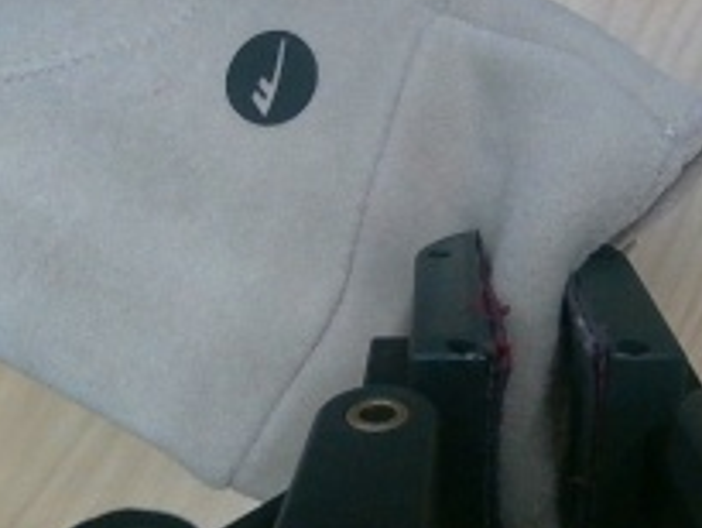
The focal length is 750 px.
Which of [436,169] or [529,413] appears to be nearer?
[529,413]

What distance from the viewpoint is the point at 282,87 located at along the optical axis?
14.3 cm

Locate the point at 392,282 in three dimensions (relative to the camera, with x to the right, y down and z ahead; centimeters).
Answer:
(0.7, 0.3, 11.5)

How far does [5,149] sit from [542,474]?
0.408 ft

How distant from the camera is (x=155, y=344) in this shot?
0.422 ft

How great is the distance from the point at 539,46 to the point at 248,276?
6.2 cm

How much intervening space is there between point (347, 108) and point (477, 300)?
0.059 metres

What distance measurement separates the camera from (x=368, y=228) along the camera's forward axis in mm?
121

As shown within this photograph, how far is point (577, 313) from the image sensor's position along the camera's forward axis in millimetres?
86

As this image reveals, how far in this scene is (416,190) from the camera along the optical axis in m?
0.121

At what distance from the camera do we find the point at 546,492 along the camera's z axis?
89mm

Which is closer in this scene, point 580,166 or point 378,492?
point 378,492

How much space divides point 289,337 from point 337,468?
0.176 ft

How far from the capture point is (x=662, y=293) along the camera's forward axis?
18.9 centimetres

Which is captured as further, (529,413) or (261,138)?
(261,138)

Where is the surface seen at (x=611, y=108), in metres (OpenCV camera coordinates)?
(0.039, -0.024, 0.109)

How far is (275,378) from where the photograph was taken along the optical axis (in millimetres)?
116
